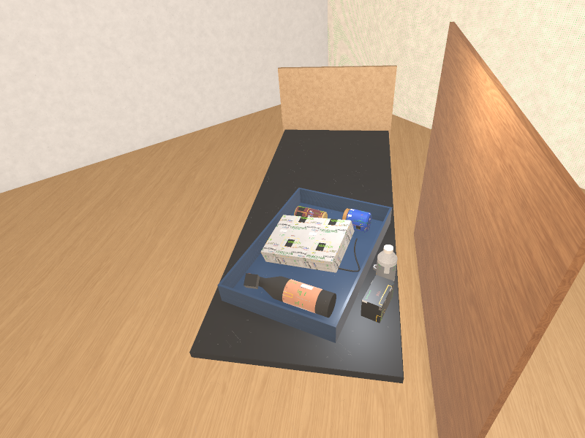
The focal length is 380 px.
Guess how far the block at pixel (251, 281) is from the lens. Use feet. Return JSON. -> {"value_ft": 4}
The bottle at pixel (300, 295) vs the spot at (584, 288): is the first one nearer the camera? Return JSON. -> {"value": true}
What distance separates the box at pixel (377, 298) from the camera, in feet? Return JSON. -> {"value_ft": 4}
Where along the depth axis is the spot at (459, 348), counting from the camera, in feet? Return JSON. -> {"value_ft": 4}
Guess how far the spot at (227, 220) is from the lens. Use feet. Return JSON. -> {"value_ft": 9}
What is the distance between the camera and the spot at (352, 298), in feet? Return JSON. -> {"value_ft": 4}
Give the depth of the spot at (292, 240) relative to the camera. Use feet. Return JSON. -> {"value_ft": 4}
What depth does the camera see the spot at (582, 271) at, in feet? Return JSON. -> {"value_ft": 7}
